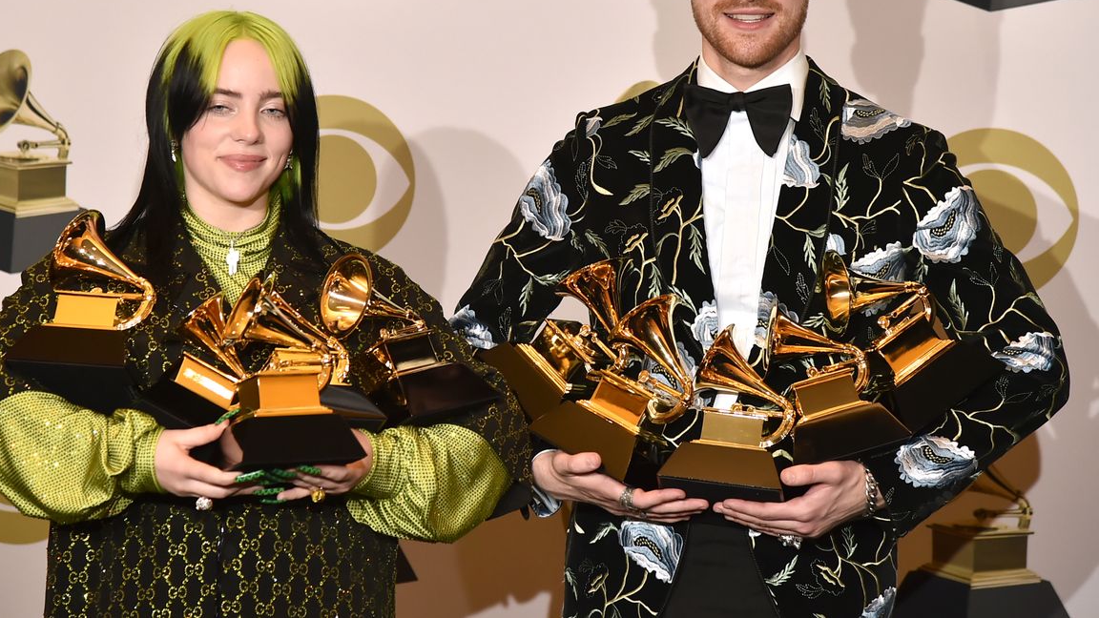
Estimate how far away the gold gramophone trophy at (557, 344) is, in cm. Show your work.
Endpoints: (498, 372), (615, 271)
Actual size ≈ 17.6 cm
Size in the image = sqrt((615 - 498)^2 + (372 - 271)^2) = 155 px
Focal length ≈ 5510 px
Depth = focal length * actual size / size in the image = 5510 * 17.6 / 155 = 625.7 cm
